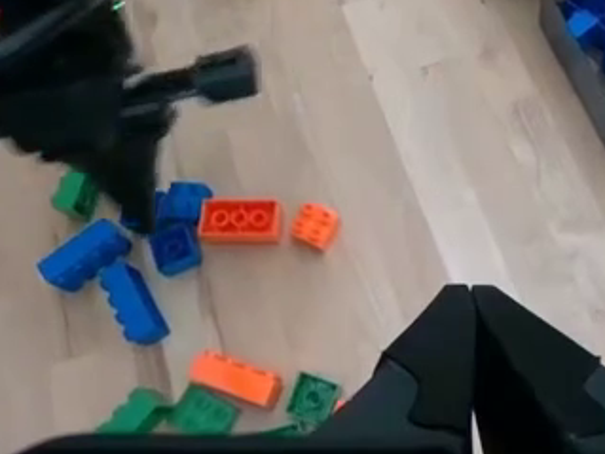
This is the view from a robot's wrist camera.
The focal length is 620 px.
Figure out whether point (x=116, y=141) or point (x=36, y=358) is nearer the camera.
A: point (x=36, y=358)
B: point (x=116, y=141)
B
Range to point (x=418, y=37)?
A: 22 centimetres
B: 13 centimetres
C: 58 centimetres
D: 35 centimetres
C
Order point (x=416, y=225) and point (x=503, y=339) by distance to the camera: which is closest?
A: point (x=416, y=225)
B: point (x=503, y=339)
B
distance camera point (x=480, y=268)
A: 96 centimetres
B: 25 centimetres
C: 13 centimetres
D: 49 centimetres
D
